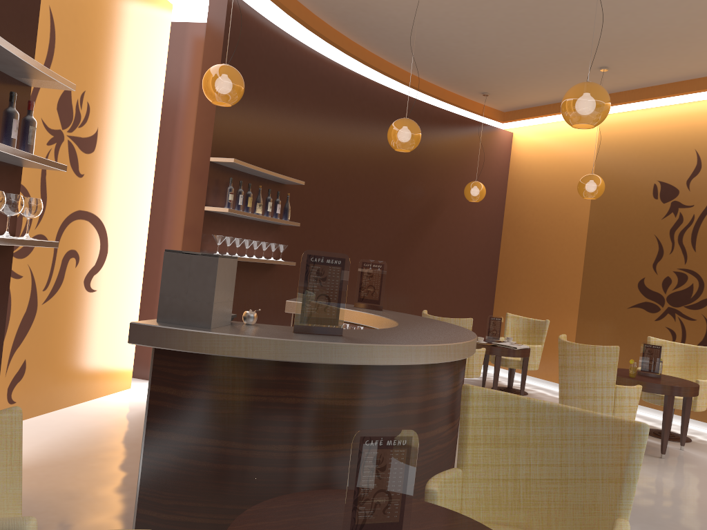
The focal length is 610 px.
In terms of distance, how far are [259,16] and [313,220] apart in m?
2.27

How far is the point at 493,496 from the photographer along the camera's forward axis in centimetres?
255

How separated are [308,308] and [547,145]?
7.15 meters

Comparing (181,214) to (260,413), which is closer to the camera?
(260,413)

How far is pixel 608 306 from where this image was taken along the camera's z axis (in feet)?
26.6

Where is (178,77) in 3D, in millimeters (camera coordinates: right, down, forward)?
(-1845, -1976, 6453)

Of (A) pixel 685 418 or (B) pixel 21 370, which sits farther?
(A) pixel 685 418

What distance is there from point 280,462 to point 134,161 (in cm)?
384

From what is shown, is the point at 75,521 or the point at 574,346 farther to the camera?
the point at 574,346

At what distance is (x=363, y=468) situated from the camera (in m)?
1.71

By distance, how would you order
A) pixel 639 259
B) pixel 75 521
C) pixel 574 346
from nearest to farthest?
pixel 75 521 → pixel 574 346 → pixel 639 259

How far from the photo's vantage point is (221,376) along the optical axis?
2.76 m

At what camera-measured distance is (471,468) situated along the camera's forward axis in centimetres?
254

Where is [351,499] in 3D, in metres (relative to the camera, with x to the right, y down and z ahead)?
(-0.01, 0.65, 1.70)

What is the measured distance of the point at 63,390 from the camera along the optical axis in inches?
200

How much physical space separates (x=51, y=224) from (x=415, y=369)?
320 centimetres

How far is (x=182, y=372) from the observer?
9.04 feet

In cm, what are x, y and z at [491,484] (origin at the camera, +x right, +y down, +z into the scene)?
(58, 91, 256)

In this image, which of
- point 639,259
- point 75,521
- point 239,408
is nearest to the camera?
point 239,408

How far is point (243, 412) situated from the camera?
276 centimetres

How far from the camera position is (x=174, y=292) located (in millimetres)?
2839

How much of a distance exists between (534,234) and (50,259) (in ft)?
22.1

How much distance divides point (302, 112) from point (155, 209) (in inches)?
75.0
